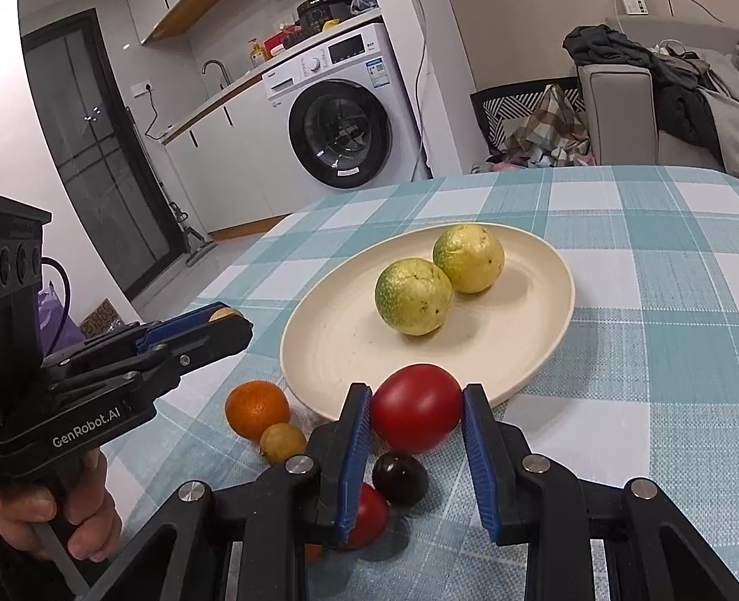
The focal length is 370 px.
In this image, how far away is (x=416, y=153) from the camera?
1461mm

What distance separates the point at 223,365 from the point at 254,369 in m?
0.044

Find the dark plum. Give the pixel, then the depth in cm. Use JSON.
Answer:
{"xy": [400, 479], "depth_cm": 15.1}

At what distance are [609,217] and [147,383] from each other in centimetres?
37.9

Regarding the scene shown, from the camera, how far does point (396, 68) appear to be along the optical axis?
1275mm

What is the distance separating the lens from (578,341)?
0.643ft

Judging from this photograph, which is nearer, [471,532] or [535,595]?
[535,595]

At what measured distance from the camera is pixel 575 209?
0.321 metres

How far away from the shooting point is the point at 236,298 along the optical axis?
0.428 meters

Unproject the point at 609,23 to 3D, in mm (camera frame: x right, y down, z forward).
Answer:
(1005, -1258, 983)

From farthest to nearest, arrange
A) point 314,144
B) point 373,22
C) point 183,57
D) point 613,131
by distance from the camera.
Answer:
point 183,57 → point 314,144 → point 373,22 → point 613,131

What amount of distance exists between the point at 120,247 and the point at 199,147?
91.9 centimetres

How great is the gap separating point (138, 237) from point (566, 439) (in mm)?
2843

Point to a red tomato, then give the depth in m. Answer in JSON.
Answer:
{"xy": [416, 408], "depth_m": 0.111}

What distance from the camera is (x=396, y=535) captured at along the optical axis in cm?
14.7

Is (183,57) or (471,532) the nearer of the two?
(471,532)

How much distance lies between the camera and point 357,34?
118.5 cm

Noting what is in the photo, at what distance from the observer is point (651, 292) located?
198mm

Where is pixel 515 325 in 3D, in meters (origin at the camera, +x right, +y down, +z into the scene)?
(0.095, 0.016, 0.224)
